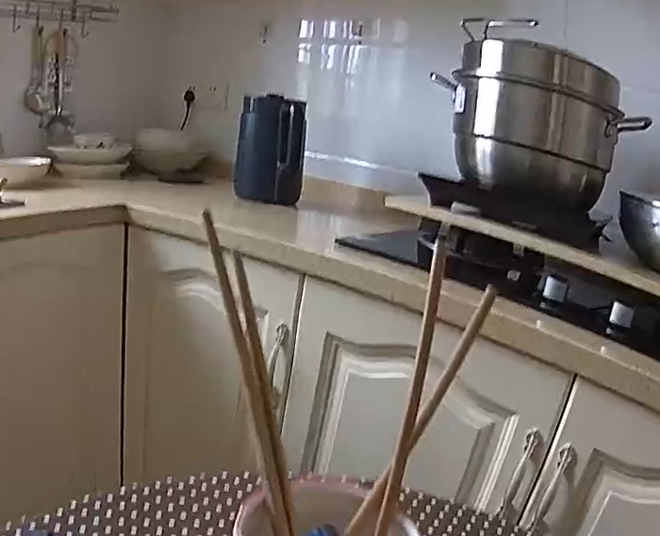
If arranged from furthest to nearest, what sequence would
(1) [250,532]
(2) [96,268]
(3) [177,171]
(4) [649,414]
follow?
(3) [177,171]
(2) [96,268]
(4) [649,414]
(1) [250,532]

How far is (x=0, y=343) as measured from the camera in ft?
2.862

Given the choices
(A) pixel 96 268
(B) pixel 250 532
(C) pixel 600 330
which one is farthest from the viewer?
(A) pixel 96 268

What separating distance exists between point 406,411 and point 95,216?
2.884ft

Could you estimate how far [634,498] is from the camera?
61.6 centimetres

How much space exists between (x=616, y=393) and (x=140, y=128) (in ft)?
4.973

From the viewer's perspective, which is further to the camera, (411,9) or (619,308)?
(411,9)

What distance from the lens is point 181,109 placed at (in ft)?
5.699

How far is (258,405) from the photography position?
25.0 centimetres

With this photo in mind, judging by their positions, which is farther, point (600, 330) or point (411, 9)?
point (411, 9)

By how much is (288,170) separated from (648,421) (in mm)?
851

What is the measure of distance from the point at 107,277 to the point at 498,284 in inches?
27.60

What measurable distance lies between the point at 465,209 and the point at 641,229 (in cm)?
28.3

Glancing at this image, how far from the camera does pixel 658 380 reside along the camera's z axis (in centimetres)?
59.0

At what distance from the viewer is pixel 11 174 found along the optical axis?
1.148 meters

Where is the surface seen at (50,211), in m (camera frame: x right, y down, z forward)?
(-0.467, -0.112, 0.912)

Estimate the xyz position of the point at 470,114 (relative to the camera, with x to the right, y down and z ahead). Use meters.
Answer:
(0.234, -0.253, 0.906)

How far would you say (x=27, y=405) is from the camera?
94.3 centimetres

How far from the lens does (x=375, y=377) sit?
817mm

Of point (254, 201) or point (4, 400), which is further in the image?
point (254, 201)

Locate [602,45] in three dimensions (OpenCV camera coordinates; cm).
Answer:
(60.0, -49.2, 108.1)

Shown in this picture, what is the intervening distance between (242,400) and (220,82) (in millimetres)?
1056

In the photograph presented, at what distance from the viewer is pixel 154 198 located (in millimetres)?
1147
